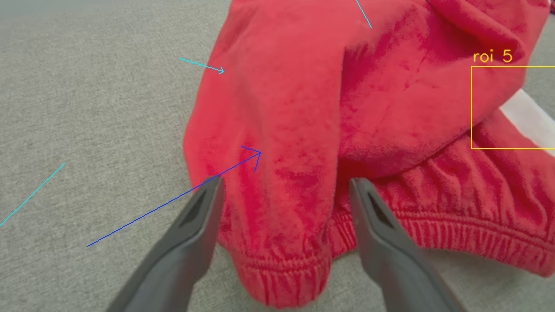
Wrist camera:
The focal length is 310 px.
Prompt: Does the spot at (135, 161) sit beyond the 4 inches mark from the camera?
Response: Yes.

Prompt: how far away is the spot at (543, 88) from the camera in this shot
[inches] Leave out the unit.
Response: 9.4

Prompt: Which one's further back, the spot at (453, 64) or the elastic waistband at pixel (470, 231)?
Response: spot at (453, 64)

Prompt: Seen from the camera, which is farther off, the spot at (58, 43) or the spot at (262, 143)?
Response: spot at (58, 43)

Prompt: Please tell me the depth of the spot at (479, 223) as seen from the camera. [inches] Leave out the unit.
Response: 4.9

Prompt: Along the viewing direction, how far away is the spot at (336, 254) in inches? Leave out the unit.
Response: 5.2

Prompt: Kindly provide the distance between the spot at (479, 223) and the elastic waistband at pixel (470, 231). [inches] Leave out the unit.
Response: 0.2

